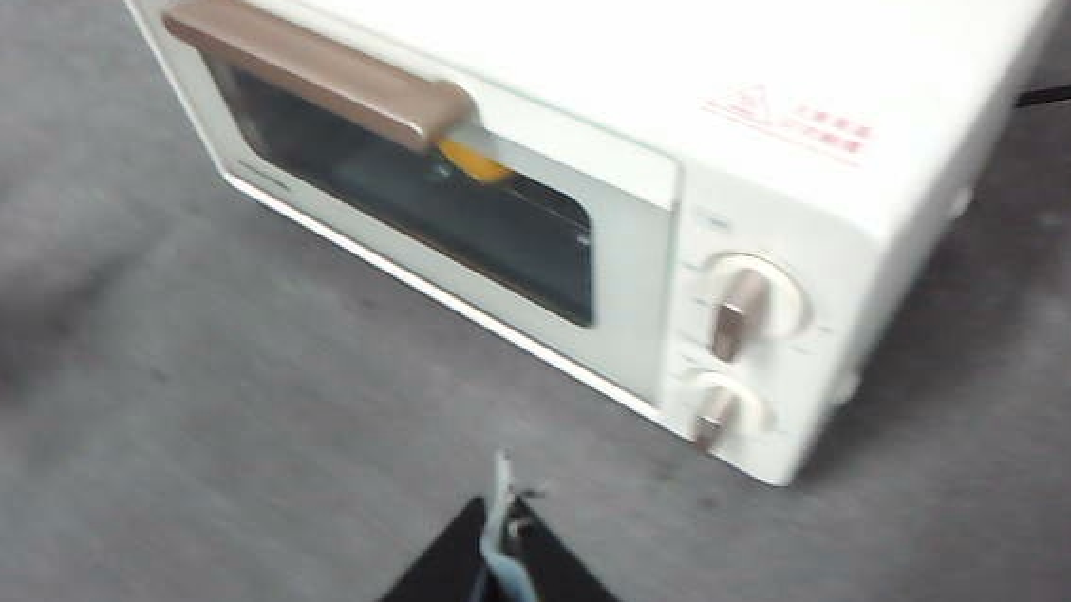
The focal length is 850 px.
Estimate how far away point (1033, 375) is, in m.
0.42
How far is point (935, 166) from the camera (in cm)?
24.1
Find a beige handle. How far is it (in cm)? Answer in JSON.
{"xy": [411, 109], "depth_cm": 28.5}
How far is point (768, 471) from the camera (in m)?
0.36
